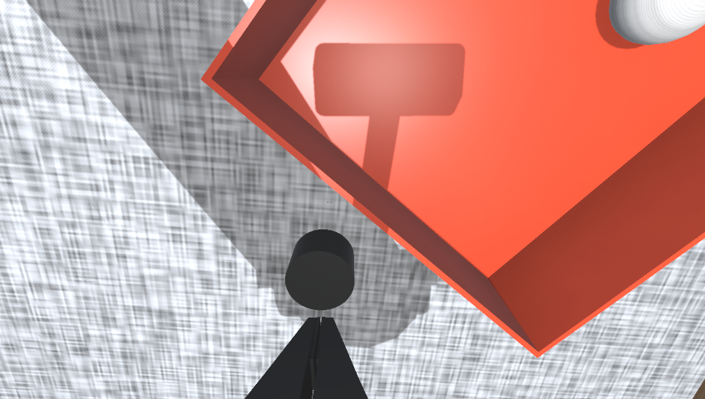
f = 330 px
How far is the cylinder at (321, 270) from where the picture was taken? About 183mm
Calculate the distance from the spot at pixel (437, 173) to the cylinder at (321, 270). About 87mm
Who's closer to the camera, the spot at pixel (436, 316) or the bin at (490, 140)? The bin at (490, 140)
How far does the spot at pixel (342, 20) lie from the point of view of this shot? About 163mm
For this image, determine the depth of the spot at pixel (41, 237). About 206mm
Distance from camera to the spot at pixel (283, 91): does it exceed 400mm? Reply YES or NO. NO
